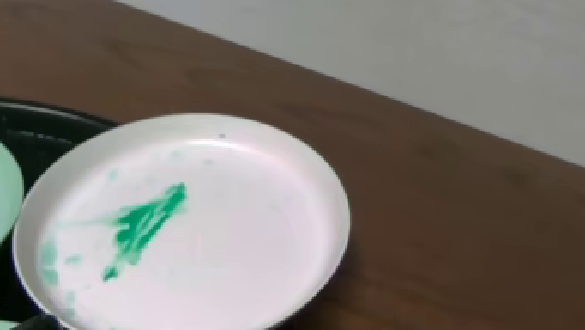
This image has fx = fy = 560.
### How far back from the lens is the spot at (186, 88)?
0.524 m

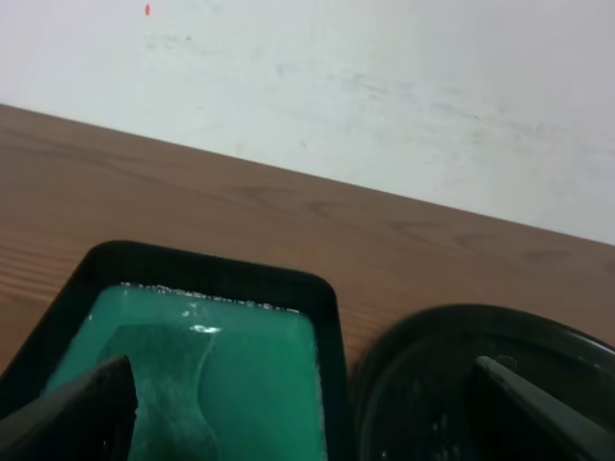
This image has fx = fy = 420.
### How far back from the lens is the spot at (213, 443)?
0.235 m

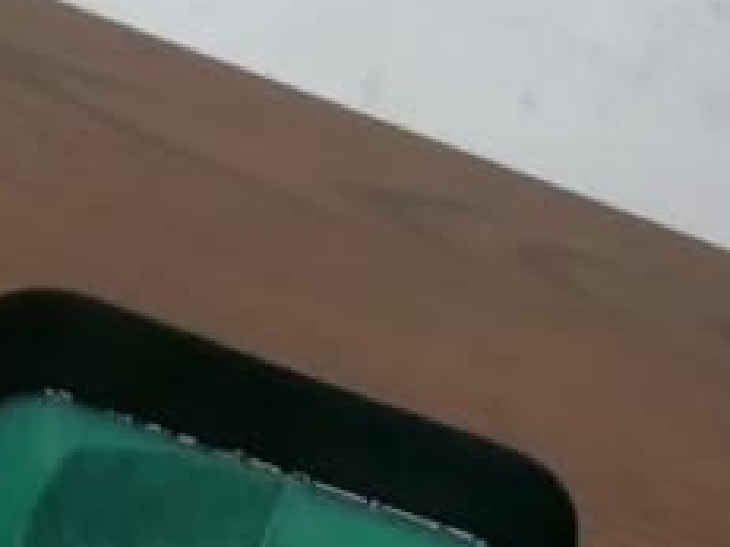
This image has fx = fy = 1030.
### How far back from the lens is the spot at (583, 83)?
0.580 m

